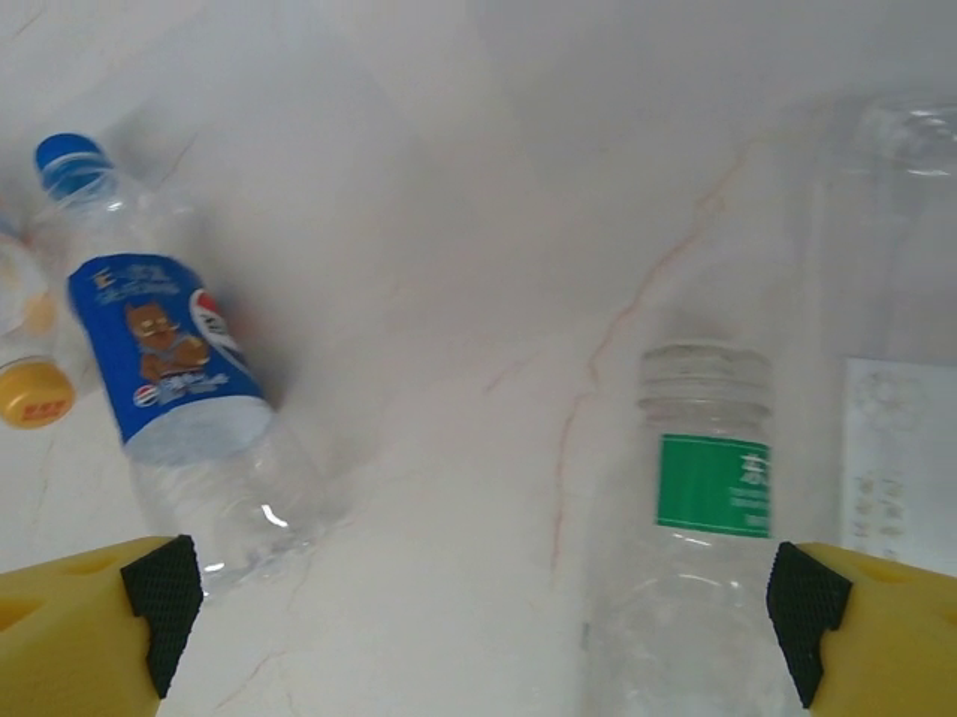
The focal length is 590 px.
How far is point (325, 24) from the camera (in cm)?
29.5
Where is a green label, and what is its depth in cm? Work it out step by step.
Pixel: (712, 487)
Edges: (658, 480), (769, 489)
Size in the image = sqrt((769 - 658)^2 + (489 - 480)^2) = 111 px
Real size: about 3.1 cm
Distance = focal length * real size / size in the image = 590 * 3.1 / 111 = 16.5 cm
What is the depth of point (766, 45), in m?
0.227
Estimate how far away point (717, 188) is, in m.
0.224
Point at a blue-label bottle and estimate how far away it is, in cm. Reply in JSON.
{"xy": [171, 375], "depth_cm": 21.5}
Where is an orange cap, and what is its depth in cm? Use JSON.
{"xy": [35, 396], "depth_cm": 25.9}
